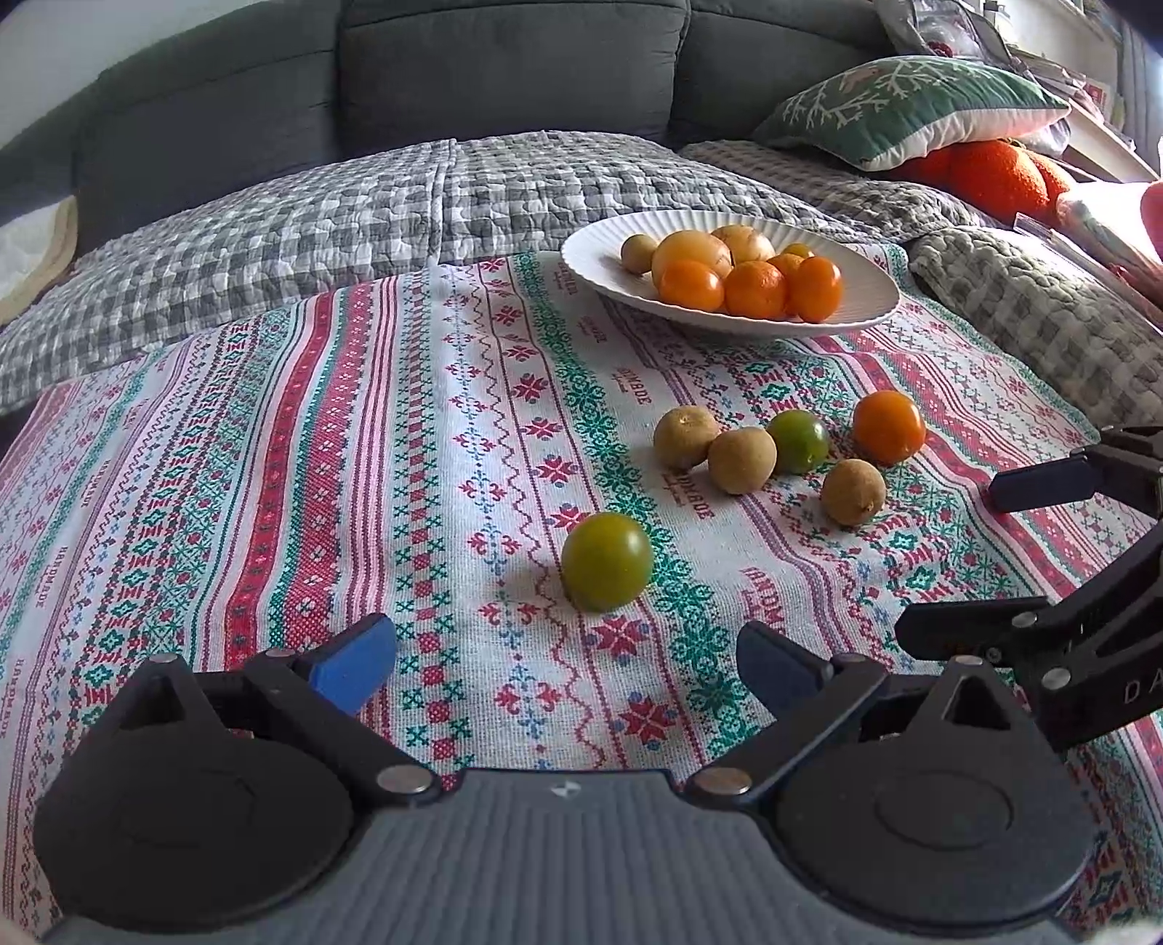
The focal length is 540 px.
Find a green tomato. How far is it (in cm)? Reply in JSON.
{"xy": [608, 556], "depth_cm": 15.6}
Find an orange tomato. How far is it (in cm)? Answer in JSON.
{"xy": [886, 421], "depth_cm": 20.4}
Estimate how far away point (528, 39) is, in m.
0.629
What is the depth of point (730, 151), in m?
0.678
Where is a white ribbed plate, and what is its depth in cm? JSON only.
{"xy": [591, 251], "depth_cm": 32.1}
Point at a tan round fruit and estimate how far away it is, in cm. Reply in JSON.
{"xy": [741, 461], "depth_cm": 19.5}
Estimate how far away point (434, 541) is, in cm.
18.0
